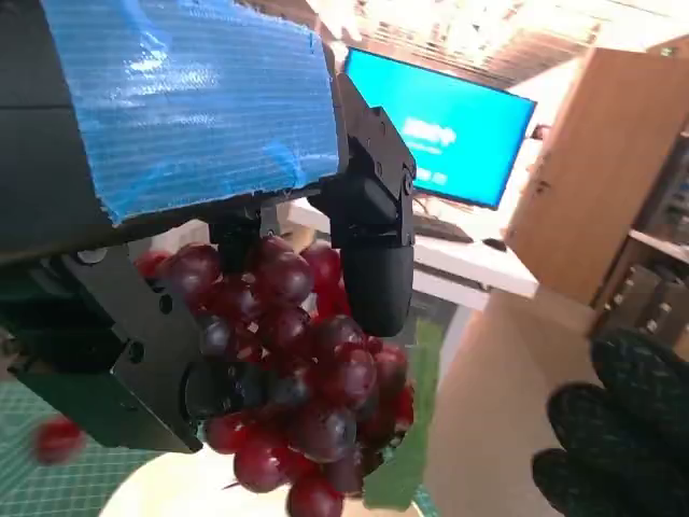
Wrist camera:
- what's the real distance the spot at pixel [659, 187] to the spot at pixel [466, 102]
(Unit: centimetres)
- Close to 235 centimeters.
- Is the separation between the spot at pixel [466, 102] and the camera under 60 centimeters? Reply YES or NO.
- NO
- Guess how far the spot at pixel [533, 148] is from the lens. (Unit: centimetres)
- 349 centimeters, roughly.
- What's the 3D distance the spot at pixel [590, 304] to the spot at pixel [462, 88] in centimetres?
- ~250 centimeters
- Which of the two, the spot at pixel [659, 187] or the spot at pixel [462, 88], is further from the camera?
- The spot at pixel [659, 187] is the more distant one.
- Is the spot at pixel [482, 487] at a shallower depth than the spot at pixel [590, 304]? Reply YES or NO.
- YES
- For this image, determine the depth of the spot at pixel [514, 152]. (Unit: centimetres)
- Looks like 125 centimeters.
